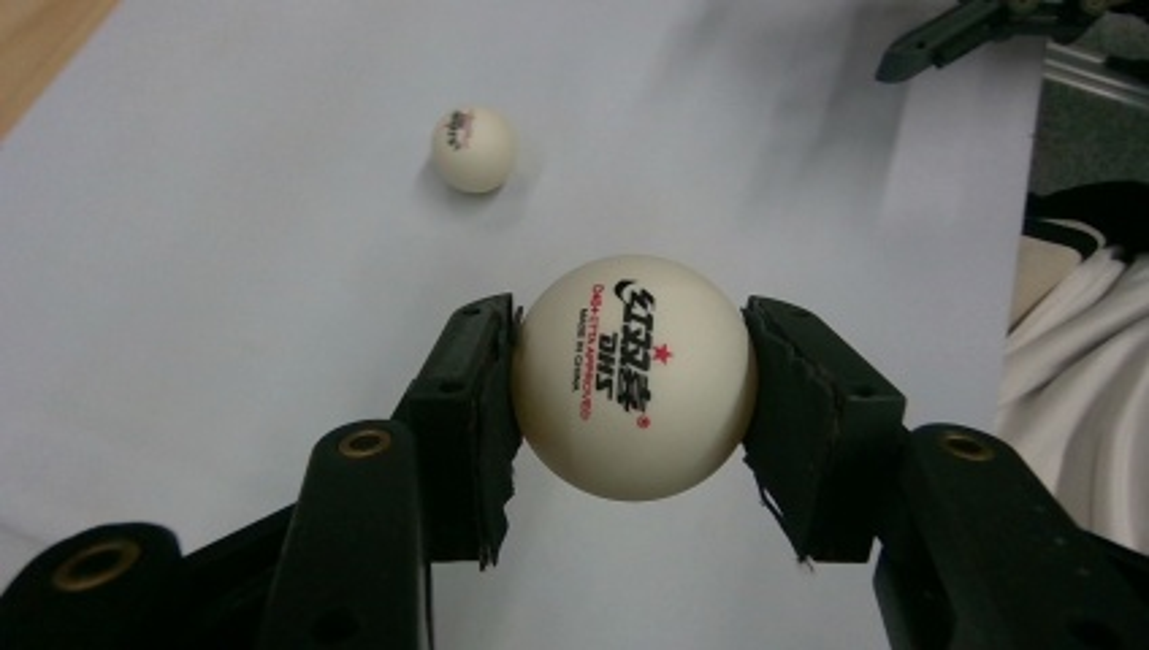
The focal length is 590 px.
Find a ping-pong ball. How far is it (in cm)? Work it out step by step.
Pixel: (472, 142)
Endpoints: (432, 148), (516, 148)
Size in pixels = 516 - 432 = 84 px
Physical size ≈ 3.8 cm
Distance from the camera = focal length * physical size / size in pixels = 590 * 3.8 / 84 = 26.7 cm
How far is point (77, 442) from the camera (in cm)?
24.9
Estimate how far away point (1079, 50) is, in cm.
110.1
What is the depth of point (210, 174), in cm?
29.3
